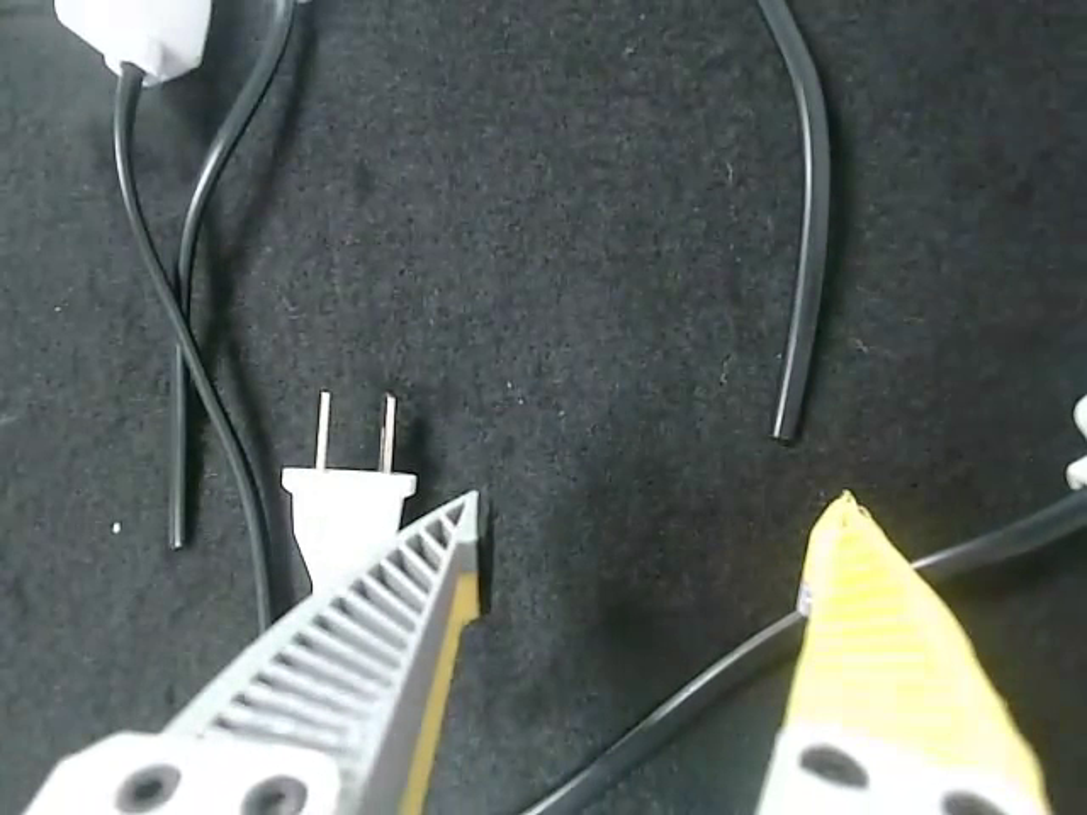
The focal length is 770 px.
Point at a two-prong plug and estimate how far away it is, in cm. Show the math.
Position in the image: (349, 496)
Edge pixels: (290, 498), (392, 472)
Size in pixels = sqrt((392 - 290)^2 + (498 - 472)^2) = 105 px
Physical size ≈ 1.9 cm
Distance from the camera = focal length * physical size / size in pixels = 770 * 1.9 / 105 = 13.9 cm
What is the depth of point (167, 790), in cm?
7.3
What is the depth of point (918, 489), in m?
0.133
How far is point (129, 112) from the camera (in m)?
0.175
